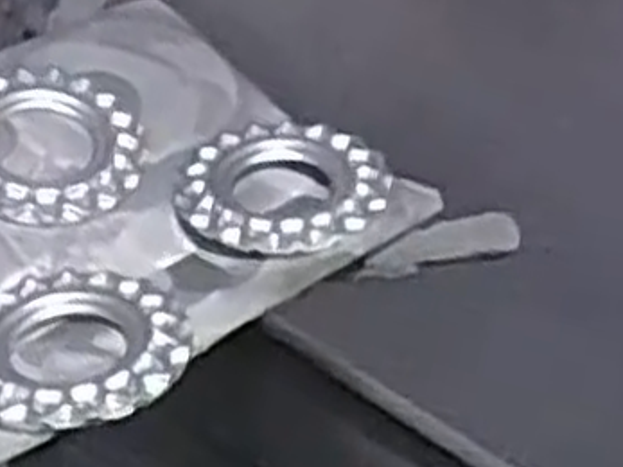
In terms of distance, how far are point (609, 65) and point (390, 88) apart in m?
0.285

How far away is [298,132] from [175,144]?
0.105 m

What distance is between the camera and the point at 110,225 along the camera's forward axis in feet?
3.328

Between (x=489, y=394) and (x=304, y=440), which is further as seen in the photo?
(x=304, y=440)

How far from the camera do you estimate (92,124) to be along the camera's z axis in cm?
107.8

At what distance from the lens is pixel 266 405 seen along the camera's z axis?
1.582 m

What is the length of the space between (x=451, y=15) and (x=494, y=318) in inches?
12.60

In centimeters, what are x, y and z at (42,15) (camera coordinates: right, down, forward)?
(-31.2, -25.3, 148.5)

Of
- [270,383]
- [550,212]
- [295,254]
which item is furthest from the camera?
[270,383]

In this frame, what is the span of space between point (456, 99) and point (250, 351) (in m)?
0.403

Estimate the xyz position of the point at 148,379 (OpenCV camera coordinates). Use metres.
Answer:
(-0.106, 0.094, 0.844)

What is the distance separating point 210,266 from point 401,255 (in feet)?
0.470

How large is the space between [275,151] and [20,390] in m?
0.336

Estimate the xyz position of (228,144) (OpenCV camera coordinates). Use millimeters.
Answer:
(-69, -74, 1093)

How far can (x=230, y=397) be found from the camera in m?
1.614

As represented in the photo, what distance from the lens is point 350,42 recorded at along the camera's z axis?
1.396m

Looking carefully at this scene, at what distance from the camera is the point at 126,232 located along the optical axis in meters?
1.013

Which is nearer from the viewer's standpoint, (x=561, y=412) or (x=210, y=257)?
(x=210, y=257)

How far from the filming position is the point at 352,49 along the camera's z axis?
1.402 meters

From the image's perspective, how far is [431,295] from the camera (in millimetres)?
1410

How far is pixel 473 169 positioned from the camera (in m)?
1.409

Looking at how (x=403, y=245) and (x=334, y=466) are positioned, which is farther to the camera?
(x=334, y=466)

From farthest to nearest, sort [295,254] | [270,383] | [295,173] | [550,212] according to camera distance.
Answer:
[270,383] → [550,212] → [295,173] → [295,254]
